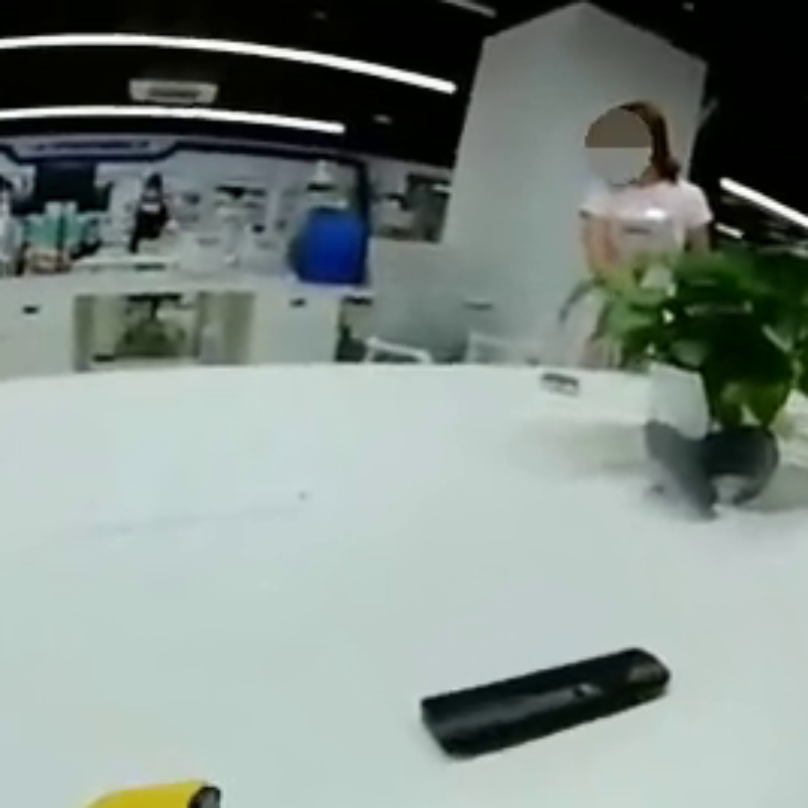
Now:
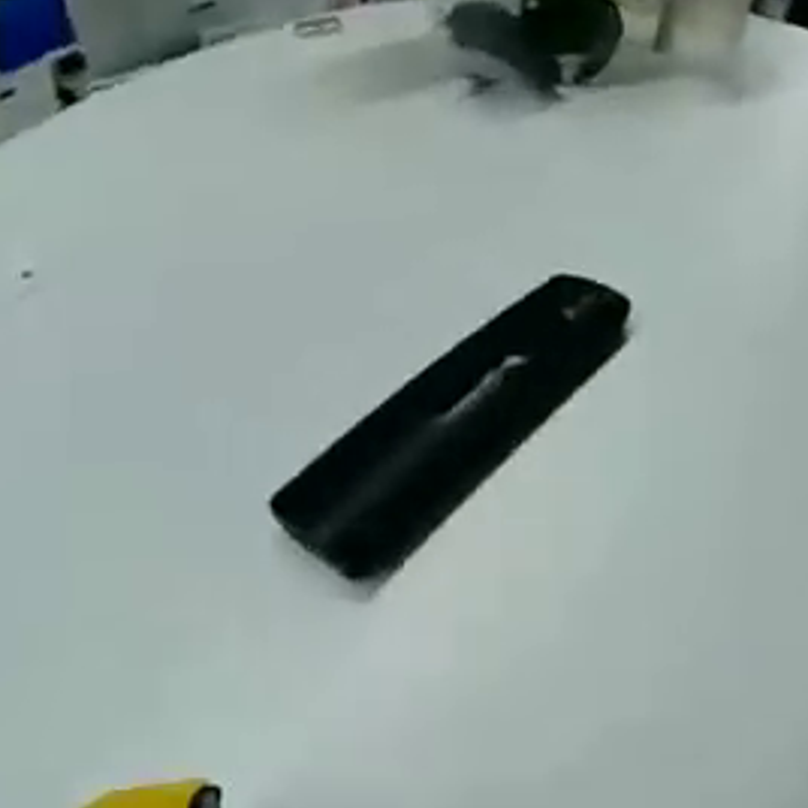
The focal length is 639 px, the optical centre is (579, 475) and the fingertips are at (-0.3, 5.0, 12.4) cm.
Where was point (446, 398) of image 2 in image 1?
[537, 688]
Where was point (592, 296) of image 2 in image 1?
[651, 667]
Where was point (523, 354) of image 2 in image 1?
[592, 686]
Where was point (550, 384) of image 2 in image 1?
[604, 706]
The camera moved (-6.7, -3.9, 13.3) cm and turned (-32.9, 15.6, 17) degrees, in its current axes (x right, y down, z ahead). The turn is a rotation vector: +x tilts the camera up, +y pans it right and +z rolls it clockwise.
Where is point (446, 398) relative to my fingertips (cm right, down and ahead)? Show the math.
In image 1: (537, 688)
Lens distortion: too large to triangulate
Depth by eye ≈ 21.1 cm
Right of the camera = (x − centre x) × depth / focal length = (446 − 579) × 21.1 / 639 = -4.4 cm
Down from the camera = (y − centre y) × depth / focal length = (398 − 475) × 21.1 / 639 = -2.5 cm
Offset = (right, down, depth) − fingertips = (-4.4, -2.5, 21.1) − (-0.3, 5.0, 12.4) = (-4.1, -7.5, 8.7) cm
Between the fingers? no
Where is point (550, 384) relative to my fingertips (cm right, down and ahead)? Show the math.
In image 1: (604, 706)
Lens distortion: too large to triangulate
Depth by eye ≈ 22.8 cm
Right of the camera = (x − centre x) × depth / focal length = (550 − 579) × 22.8 / 639 = -1.0 cm
Down from the camera = (y − centre y) × depth / focal length = (384 − 475) × 22.8 / 639 = -3.2 cm
Offset = (right, down, depth) − fingertips = (-1.0, -3.2, 22.8) − (-0.3, 5.0, 12.4) = (-0.7, -8.2, 10.4) cm
Between the fingers? no
